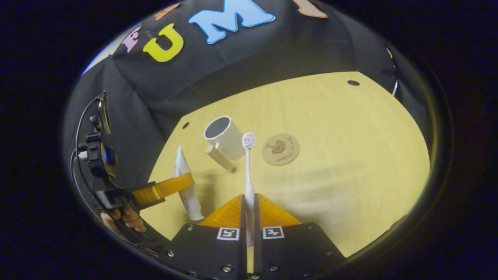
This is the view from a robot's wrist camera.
How far should the jaws open to grab the coaster? Reply in plain English.
=> 3 inches wide.
Ranking the toothbrush at (248,138) and the cup by distance from the camera, which comes out farther? Reply in plain English.
=> The more distant is the cup.
